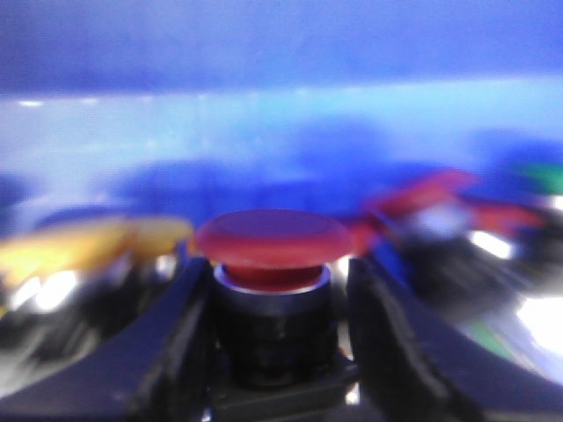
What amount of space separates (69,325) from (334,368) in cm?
7.2

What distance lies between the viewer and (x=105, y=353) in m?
0.064

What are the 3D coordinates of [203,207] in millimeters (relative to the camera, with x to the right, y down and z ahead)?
(-36, 7, 200)

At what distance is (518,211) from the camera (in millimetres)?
186

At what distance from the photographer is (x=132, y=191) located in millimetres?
197

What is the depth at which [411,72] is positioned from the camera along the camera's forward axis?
20.7 cm

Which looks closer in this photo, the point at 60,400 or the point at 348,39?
the point at 60,400

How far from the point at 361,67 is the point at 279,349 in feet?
0.508

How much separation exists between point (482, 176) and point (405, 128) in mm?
44

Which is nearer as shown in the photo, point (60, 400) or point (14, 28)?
point (60, 400)

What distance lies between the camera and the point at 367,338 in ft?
0.295

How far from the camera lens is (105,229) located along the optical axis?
5.86 inches

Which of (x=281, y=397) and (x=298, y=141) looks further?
(x=298, y=141)

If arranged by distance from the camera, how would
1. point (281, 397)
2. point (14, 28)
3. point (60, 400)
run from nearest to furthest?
1. point (60, 400)
2. point (281, 397)
3. point (14, 28)

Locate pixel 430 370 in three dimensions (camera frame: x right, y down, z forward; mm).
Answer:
(21, 25, 61)

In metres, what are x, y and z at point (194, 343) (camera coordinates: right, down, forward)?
(-0.016, 0.027, 0.078)

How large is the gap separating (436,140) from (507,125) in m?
0.036

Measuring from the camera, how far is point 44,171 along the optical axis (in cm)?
19.3

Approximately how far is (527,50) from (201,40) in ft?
0.515

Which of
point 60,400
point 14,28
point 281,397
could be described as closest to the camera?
point 60,400

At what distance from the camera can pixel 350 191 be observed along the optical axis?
205 mm

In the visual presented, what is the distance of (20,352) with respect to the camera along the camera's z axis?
0.111 metres

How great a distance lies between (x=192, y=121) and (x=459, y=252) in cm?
12.6
